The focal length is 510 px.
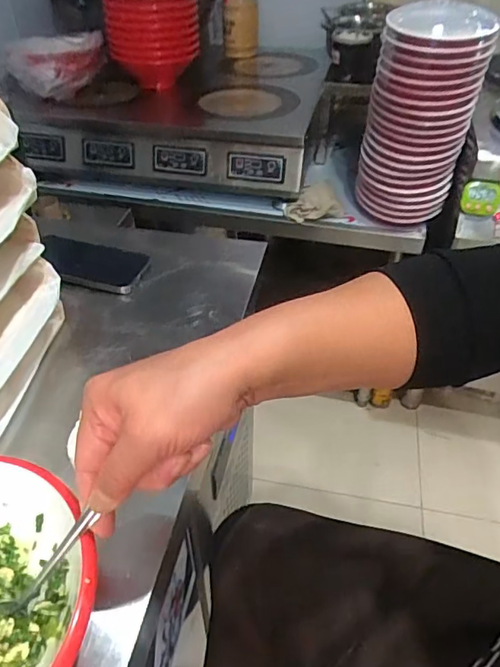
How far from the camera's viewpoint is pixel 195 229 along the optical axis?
1.208m

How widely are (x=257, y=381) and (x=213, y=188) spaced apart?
3.132 ft

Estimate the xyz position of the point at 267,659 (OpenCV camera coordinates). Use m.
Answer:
(0.019, 0.341, 0.525)

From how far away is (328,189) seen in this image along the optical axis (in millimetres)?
1239

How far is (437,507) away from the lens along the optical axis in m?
1.269

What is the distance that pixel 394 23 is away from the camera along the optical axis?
3.146ft

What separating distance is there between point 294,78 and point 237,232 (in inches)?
21.03

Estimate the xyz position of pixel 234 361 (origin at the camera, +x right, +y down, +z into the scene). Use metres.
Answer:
(-0.009, 0.016, 0.299)

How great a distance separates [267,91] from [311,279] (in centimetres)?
54.2

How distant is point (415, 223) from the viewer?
113.3 cm

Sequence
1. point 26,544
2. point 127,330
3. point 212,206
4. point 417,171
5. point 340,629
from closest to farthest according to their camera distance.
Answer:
point 26,544 < point 340,629 < point 127,330 < point 417,171 < point 212,206

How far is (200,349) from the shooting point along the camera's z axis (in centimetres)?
30.6

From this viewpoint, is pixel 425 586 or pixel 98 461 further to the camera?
pixel 425 586

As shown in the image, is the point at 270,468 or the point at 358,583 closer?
the point at 358,583

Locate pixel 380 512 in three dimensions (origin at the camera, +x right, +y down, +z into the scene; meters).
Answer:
(0.328, 0.451, 1.274)

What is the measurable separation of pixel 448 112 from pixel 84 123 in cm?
78.3

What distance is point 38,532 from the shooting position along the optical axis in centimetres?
35.0

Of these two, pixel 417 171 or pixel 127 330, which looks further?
pixel 417 171

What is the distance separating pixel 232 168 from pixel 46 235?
586mm

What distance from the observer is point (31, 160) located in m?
1.213

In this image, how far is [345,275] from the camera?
3.885 ft

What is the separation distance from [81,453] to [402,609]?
1.122 feet

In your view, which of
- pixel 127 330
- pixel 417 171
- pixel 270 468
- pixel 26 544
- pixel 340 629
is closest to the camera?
pixel 26 544
